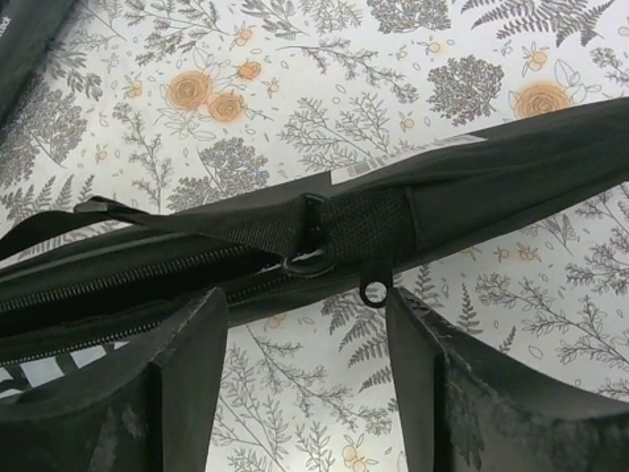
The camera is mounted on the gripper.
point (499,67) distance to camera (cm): 40.4
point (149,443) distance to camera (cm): 7.9
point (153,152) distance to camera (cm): 43.2
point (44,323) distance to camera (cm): 17.7
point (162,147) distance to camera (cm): 43.3
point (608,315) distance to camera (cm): 33.7
